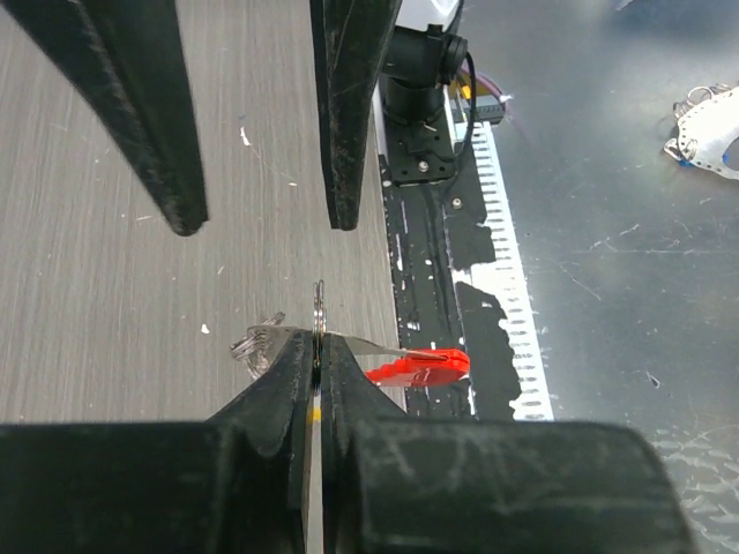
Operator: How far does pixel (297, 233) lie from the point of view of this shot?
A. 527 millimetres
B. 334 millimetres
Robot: A.
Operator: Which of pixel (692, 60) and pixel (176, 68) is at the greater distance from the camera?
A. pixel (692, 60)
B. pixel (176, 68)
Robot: A.
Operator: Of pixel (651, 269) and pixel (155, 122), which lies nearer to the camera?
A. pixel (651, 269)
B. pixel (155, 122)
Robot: B.
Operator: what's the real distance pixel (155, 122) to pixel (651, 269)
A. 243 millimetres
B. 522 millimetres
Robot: B.
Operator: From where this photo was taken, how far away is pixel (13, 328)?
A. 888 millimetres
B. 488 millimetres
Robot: B.
